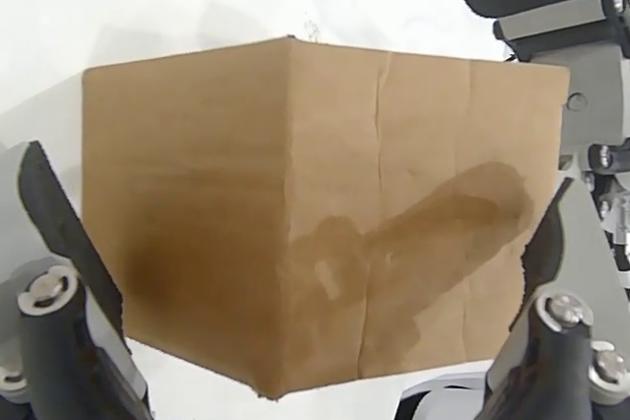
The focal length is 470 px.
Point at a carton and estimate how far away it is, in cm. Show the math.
Location: (305, 213)
Endpoints: (292, 393), (329, 45)
Size in the image = sqrt((329 - 292)^2 + (393 - 45)^2) = 350 px
Physical size ≈ 7.7 cm
Distance from the camera = focal length * physical size / size in the image = 470 * 7.7 / 350 = 10.3 cm
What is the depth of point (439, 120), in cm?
12.1
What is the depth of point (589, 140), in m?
0.201
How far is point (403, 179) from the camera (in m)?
0.117
